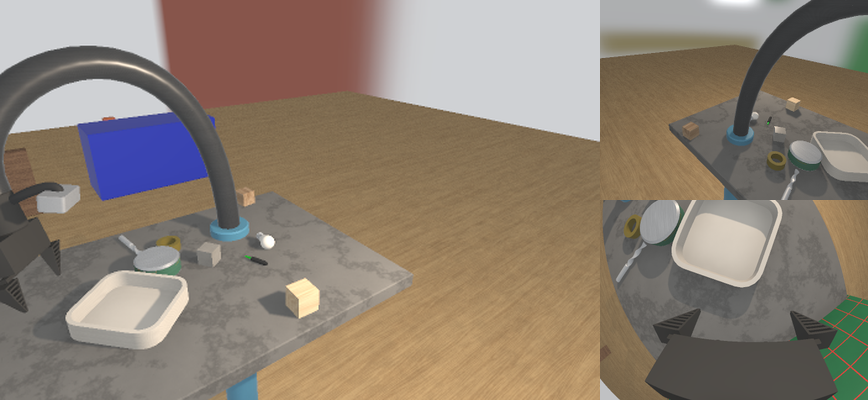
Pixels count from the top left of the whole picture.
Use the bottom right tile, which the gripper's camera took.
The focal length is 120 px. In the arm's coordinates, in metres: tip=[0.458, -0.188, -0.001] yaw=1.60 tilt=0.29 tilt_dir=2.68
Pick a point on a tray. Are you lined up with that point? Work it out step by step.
Tray: pixel (727, 233)
Spot straight below the gripper: (740, 297)
Error right in the image ≈ -0.023 m
Error up in the image ≈ 0.108 m
Image right, in the arm's axes = (cos(yaw), sin(yaw)) = (cos(1.60), sin(1.60)) = (-0.029, 1.000)
Image up, in the arm's axes = (-sin(yaw), cos(yaw)) = (-1.000, -0.029)
Move = error right × image right + error up × image up = -0.023 × (-0.029, 1.000) + 0.108 × (-1.000, -0.029) = (-0.107, -0.026) m
Goal = tip + move = (0.458, -0.188) + (-0.107, -0.026) = (0.351, -0.214) m
Length of the move = √((-0.107)² + (-0.026)²) = 0.110 m
Lined up (within 0.02 m)? 0.110 ≥ 0.02, so no
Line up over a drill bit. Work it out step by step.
Drill bit: pixel (630, 262)
Spot straight below the gripper: (740, 297)
Error right in the image ≈ -0.230 m
Error up in the image ≈ 0.068 m
Image right, in the arm's axes = (cos(yaw), sin(yaw)) = (cos(1.60), sin(1.60)) = (-0.029, 1.000)
Image up, in the arm's axes = (-sin(yaw), cos(yaw)) = (-1.000, -0.029)
Move = error right × image right + error up × image up = -0.230 × (-0.029, 1.000) + 0.068 × (-1.000, -0.029) = (-0.061, -0.232) m
Goal = tip + move = (0.458, -0.188) + (-0.061, -0.232) = (0.397, -0.420) m
Length of the move = √((-0.061)² + (-0.232)²) = 0.240 m
Lined up already (within 0.02 m)? 0.240 ≥ 0.02, so no
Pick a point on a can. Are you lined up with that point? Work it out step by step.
Can: pixel (661, 222)
Spot straight below the gripper: (740, 297)
Error right in the image ≈ -0.131 m
Error up in the image ≈ 0.126 m
Image right, in the arm's axes = (cos(yaw), sin(yaw)) = (cos(1.60), sin(1.60)) = (-0.029, 1.000)
Image up, in the arm's axes = (-sin(yaw), cos(yaw)) = (-1.000, -0.029)
Move = error right × image right + error up × image up = -0.131 × (-0.029, 1.000) + 0.126 × (-1.000, -0.029) = (-0.122, -0.135) m
Goal = tip + move = (0.458, -0.188) + (-0.122, -0.135) = (0.336, -0.323) m
Length of the move = √((-0.122)² + (-0.135)²) = 0.182 m
Lined up (within 0.02 m)? 0.182 ≥ 0.02, so no
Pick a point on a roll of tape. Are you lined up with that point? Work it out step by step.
Roll of tape: pixel (630, 226)
Spot straight below the gripper: (740, 297)
Error right in the image ≈ -0.241 m
Error up in the image ≈ 0.147 m
Image right, in the arm's axes = (cos(yaw), sin(yaw)) = (cos(1.60), sin(1.60)) = (-0.029, 1.000)
Image up, in the arm's axes = (-sin(yaw), cos(yaw)) = (-1.000, -0.029)
Move = error right × image right + error up × image up = -0.241 × (-0.029, 1.000) + 0.147 × (-1.000, -0.029) = (-0.140, -0.245) m
Goal = tip + move = (0.458, -0.188) + (-0.140, -0.245) = (0.318, -0.433) m
Length of the move = √((-0.140)² + (-0.245)²) = 0.282 m
Lined up (within 0.02 m)? 0.282 ≥ 0.02, so no
